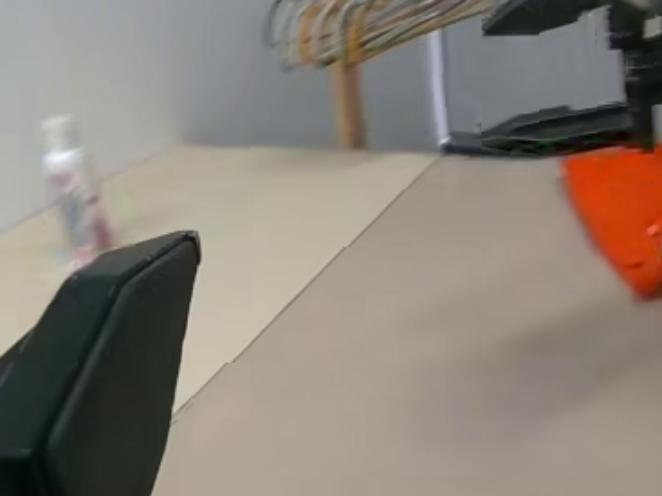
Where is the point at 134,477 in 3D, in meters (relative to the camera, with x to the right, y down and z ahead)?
(-0.021, 0.025, 0.078)

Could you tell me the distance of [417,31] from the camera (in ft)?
2.473

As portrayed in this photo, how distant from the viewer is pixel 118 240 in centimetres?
68.8

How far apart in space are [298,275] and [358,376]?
0.508 feet

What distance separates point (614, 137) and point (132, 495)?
0.291 meters

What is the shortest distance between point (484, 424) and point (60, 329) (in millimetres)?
328

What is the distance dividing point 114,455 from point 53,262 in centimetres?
62.9

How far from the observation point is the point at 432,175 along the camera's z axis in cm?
74.8

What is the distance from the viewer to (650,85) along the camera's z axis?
0.298m

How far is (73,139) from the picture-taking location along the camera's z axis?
626mm

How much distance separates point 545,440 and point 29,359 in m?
0.326

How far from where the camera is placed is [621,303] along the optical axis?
462 millimetres

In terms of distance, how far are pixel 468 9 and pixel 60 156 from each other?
48.5cm

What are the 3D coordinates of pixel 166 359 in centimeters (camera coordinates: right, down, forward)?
(-2.0, 1.4, 9.0)

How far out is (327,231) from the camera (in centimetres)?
64.4

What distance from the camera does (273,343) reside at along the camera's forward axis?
1.577 feet

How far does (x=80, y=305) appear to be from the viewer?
75 millimetres

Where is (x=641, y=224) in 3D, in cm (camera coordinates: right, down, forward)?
(24.2, -1.9, 54.5)
